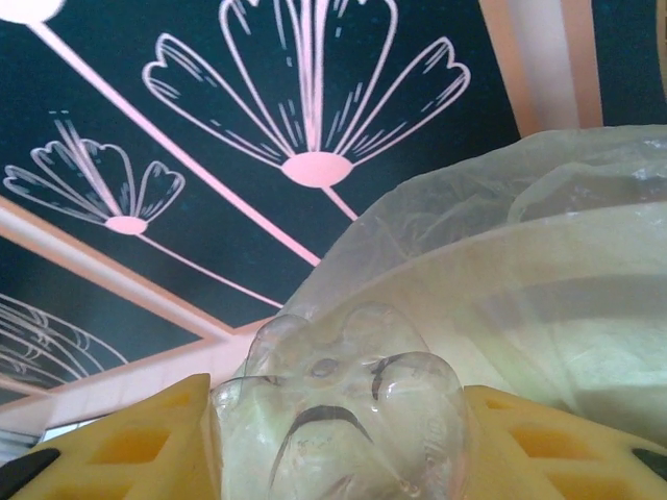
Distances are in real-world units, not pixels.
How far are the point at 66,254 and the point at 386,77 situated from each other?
0.926ft

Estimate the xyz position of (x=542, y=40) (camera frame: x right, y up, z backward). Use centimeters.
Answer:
(10.0, 10.3, -19.6)

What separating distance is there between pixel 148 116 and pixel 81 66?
0.122ft

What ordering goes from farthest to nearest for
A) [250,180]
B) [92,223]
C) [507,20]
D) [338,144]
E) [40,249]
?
[40,249] → [92,223] → [250,180] → [338,144] → [507,20]

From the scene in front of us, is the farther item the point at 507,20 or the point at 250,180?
the point at 250,180

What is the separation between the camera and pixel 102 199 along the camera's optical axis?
27.8 cm

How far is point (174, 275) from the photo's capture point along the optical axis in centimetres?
35.0

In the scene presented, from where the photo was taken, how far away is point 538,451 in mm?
70

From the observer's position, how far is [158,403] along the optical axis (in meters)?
0.08

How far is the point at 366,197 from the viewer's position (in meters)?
0.28

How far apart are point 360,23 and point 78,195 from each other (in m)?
0.21

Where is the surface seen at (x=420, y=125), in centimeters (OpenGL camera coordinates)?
(5.0, 7.3, -23.3)

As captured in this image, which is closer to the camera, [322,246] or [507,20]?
[507,20]

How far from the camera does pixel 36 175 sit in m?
0.26

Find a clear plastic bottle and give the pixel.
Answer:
(339,417)

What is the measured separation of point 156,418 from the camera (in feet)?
0.24

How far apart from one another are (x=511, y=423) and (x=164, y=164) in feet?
0.80

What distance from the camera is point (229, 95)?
21.8 cm
